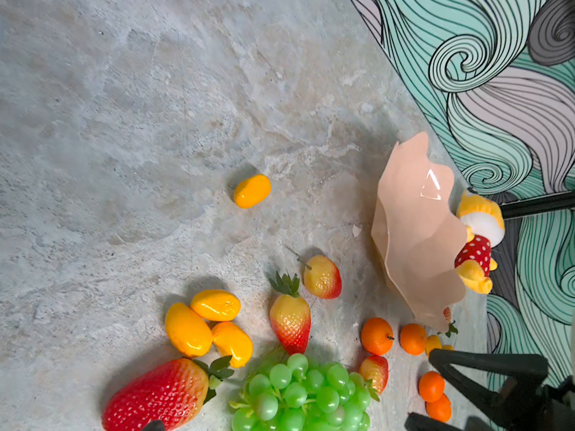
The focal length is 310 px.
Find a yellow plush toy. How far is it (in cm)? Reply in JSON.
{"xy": [479, 211], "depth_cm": 61.7}
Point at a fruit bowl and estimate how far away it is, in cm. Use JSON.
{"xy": [418, 234], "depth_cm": 50.0}
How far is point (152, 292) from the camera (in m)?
0.216
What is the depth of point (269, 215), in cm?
30.1
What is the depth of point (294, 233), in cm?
32.1
